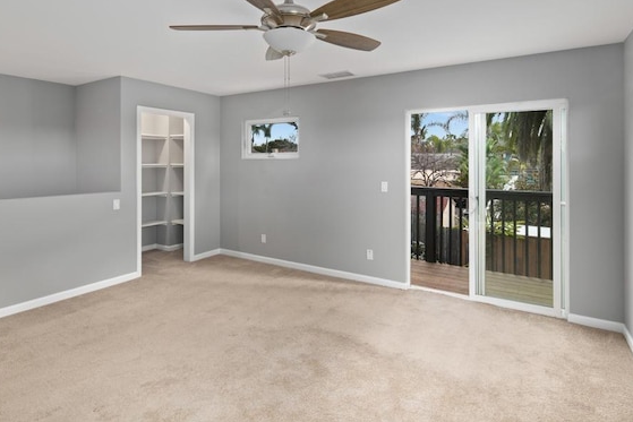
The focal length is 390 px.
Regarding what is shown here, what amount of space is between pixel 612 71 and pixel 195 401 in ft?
13.3

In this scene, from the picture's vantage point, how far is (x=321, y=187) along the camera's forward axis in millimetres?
4986

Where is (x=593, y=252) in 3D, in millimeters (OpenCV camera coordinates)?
(2428, 367, 3349)

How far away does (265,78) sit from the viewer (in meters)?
4.70

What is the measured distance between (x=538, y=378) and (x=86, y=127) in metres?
5.56

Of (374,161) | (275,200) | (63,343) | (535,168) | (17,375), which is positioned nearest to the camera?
(17,375)

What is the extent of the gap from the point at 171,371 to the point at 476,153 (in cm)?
339

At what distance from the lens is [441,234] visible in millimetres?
5781

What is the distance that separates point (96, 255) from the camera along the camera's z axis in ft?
14.5

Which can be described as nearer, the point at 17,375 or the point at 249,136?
the point at 17,375

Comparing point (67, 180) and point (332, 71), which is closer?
point (332, 71)

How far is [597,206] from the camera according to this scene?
10.8 feet

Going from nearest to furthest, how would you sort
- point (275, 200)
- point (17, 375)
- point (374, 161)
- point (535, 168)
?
point (17, 375) < point (535, 168) < point (374, 161) < point (275, 200)

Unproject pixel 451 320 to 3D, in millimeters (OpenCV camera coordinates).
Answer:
(1241, 1011, 3528)

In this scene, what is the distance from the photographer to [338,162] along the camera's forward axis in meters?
4.82

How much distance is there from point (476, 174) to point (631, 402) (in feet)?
7.45

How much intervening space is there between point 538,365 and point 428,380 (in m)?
0.85

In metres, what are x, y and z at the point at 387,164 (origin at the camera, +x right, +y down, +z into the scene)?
(0.82, -0.53, 4.43)

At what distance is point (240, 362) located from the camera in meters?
2.76

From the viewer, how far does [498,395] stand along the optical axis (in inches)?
92.7

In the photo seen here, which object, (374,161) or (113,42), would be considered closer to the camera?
(113,42)

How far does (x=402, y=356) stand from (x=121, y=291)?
3.21 m

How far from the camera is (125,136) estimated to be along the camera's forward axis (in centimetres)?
465
